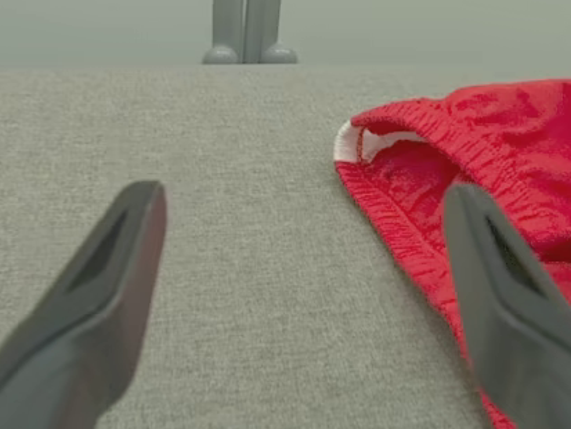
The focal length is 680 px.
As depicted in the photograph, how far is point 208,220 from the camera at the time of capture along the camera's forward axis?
10.87 inches

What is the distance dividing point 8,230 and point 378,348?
0.15 metres

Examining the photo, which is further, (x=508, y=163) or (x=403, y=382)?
(x=508, y=163)

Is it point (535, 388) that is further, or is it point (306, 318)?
point (306, 318)

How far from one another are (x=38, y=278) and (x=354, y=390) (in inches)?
4.66

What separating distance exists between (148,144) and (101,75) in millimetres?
100

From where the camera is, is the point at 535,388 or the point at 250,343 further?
the point at 250,343

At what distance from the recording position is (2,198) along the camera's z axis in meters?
0.28

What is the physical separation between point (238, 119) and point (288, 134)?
29mm

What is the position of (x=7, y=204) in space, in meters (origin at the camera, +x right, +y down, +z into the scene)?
(-0.113, -0.005, 0.276)

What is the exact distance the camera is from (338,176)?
30.8cm

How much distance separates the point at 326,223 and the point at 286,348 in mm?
68

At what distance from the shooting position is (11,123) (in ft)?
1.08

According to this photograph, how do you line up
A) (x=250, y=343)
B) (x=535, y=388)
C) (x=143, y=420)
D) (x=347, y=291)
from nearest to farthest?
(x=535, y=388), (x=143, y=420), (x=250, y=343), (x=347, y=291)

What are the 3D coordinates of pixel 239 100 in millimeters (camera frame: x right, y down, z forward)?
(-25, -64, 371)

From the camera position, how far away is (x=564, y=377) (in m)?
0.07

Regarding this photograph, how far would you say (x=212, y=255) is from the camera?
26.0 cm

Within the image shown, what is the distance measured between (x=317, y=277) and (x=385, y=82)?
19.5 cm

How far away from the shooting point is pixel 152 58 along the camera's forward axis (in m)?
0.72

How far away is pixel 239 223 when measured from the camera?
10.87 inches

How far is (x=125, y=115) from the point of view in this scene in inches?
13.60

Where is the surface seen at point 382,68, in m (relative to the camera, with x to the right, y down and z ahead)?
(0.064, -0.095, 0.435)

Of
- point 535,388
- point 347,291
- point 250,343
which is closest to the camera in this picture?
point 535,388
